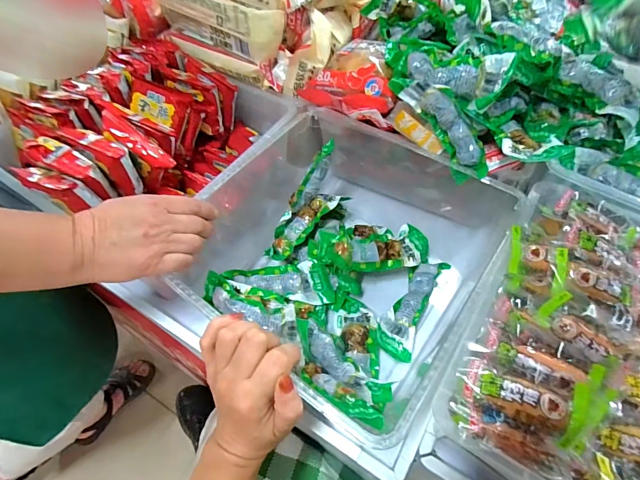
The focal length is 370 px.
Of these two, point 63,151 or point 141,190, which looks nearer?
point 63,151

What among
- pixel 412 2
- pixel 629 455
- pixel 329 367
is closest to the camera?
pixel 629 455

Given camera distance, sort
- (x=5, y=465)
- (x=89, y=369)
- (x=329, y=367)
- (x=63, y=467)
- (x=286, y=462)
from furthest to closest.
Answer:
(x=63, y=467) > (x=5, y=465) > (x=89, y=369) > (x=286, y=462) > (x=329, y=367)

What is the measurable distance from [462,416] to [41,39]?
0.71m

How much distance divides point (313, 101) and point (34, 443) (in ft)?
2.23

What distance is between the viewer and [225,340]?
295 mm

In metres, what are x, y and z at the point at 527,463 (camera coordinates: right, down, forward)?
(0.144, 0.156, 0.261)

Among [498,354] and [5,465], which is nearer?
[498,354]

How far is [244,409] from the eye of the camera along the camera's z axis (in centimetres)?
28.0

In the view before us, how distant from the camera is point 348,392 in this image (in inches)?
13.48

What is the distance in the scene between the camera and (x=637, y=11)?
32.6cm

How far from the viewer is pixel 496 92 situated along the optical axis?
0.38m

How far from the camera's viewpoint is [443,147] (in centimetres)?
43.2

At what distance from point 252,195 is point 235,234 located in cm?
6.1

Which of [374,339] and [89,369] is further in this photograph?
[89,369]

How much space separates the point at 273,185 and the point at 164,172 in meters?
0.15

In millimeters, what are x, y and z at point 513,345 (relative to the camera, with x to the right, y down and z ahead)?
(154, 84, 298)

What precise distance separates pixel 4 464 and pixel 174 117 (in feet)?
2.80

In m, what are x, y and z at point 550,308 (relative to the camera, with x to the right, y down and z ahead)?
(0.194, 0.057, 0.316)

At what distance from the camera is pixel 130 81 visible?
502mm

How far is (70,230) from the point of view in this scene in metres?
0.33

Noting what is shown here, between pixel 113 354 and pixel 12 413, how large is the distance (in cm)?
17.3

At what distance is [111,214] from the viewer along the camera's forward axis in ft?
1.11
